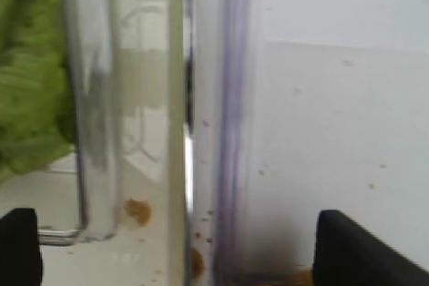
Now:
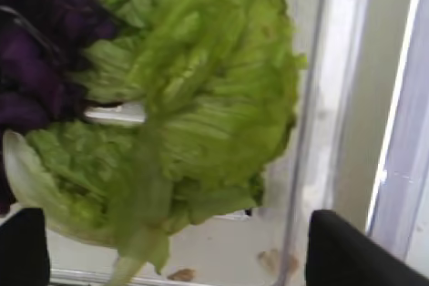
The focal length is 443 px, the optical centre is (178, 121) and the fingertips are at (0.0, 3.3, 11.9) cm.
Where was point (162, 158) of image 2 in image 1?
out of view
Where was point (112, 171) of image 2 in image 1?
out of view
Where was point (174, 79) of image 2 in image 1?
out of view
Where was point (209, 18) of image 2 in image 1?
out of view
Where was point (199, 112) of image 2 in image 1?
[13, 64]
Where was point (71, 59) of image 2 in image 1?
out of view
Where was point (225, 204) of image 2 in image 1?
[44, 152]
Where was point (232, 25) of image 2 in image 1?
out of view
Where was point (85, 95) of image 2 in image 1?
out of view
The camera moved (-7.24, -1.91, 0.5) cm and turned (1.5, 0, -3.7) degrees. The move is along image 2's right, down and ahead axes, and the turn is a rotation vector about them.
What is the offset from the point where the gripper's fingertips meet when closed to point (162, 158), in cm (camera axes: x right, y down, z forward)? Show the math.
Match in image 1: out of view, so can't triangulate
Depth ≈ 16.7 cm
Right of the camera = (x - centre x) × depth / focal length = (162 - 178) × 16.7 / 443 = -0.6 cm
Down from the camera = (y - centre y) × depth / focal length = (158 - 121) × 16.7 / 443 = 1.4 cm
From the fingertips = (right, down, depth) - fingertips = (-0.6, 1.4, 16.7) - (0.0, 3.3, 11.9) = (-0.6, -1.9, 4.8) cm
If I closed now, would that point be between the fingertips? no
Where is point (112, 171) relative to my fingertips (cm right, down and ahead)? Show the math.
Match in image 1: out of view, so can't triangulate
Depth ≈ 18.2 cm
Right of the camera = (x - centre x) × depth / focal length = (112 - 178) × 18.2 / 443 = -2.7 cm
Down from the camera = (y - centre y) × depth / focal length = (171 - 121) × 18.2 / 443 = 2.1 cm
From the fingertips = (right, down, depth) - fingertips = (-2.7, 2.1, 18.2) - (0.0, 3.3, 11.9) = (-2.7, -1.2, 6.3) cm
If I closed now, would that point be between the fingertips? no
